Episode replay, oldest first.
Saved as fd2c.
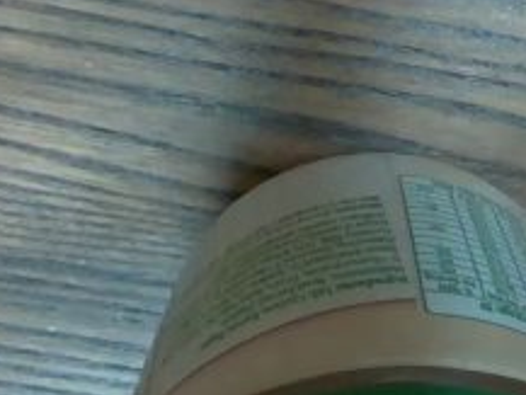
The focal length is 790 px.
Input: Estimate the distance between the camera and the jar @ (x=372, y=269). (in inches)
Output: 3.6 inches
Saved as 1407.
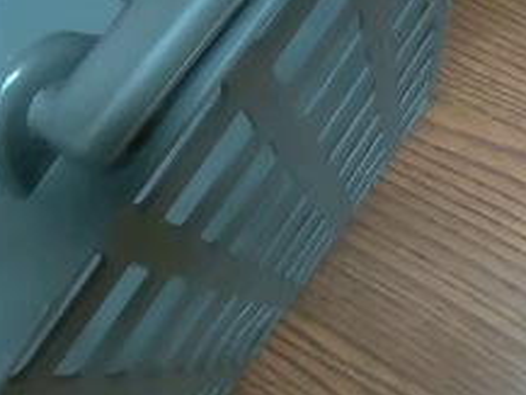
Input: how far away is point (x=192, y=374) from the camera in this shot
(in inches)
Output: 10.0 inches
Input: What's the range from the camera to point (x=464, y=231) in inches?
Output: 13.9 inches
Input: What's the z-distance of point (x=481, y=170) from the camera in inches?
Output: 14.1 inches
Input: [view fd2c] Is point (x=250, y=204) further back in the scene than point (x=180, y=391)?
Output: yes
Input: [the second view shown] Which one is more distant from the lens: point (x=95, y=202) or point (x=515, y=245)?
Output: point (x=515, y=245)
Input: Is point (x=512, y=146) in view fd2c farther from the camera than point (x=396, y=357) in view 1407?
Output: no
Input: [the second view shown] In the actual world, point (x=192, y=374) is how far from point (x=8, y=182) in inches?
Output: 6.6 inches
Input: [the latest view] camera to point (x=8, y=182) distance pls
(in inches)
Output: 3.9 inches
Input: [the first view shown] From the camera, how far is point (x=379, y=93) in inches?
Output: 5.6 inches
